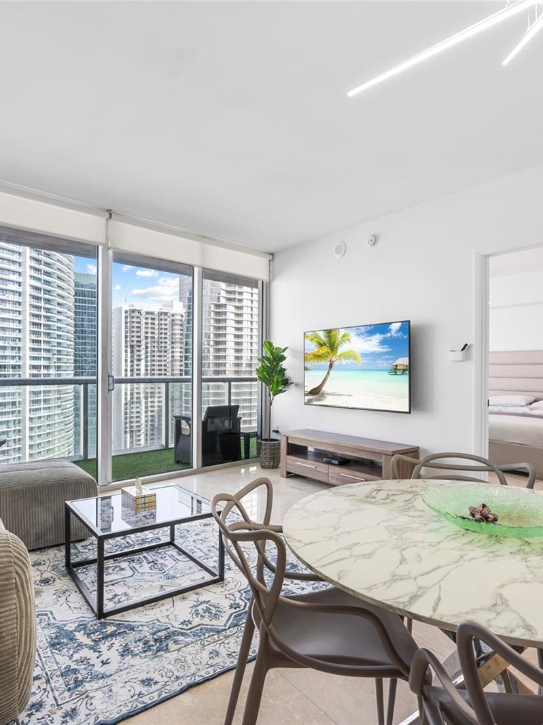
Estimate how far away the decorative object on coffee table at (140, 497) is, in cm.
237.1
